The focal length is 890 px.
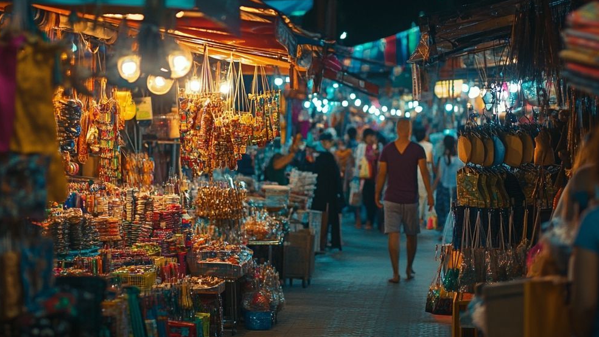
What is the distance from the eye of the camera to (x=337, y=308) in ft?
32.7

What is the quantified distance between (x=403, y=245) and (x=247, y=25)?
30.9 feet

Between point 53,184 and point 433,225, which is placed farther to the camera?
point 433,225

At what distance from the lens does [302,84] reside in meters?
11.4

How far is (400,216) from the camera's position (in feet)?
38.1

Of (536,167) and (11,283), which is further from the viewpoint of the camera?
(536,167)

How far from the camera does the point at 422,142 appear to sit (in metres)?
17.7

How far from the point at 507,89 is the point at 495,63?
326 millimetres

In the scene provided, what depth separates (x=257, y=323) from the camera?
8.83 m

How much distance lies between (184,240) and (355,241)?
348 inches

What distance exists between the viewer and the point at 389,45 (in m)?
16.9

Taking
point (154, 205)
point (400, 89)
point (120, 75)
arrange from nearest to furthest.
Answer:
point (120, 75)
point (154, 205)
point (400, 89)

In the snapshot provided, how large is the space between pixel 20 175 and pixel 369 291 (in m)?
7.64

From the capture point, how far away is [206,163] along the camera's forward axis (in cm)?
983

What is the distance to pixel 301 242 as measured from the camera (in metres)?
11.7

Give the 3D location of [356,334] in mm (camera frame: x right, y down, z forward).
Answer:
(540, 1577, 8446)

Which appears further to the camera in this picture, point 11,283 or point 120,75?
point 120,75

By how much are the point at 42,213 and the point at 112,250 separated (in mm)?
3720

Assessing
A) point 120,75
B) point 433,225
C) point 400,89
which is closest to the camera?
point 120,75

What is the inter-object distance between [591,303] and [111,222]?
5331 mm

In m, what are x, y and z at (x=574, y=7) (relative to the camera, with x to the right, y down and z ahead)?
(1.93, -1.13, 6.27)

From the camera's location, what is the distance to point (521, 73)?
724cm

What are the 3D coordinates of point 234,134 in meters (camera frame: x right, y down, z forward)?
(-0.73, -0.38, 9.99)
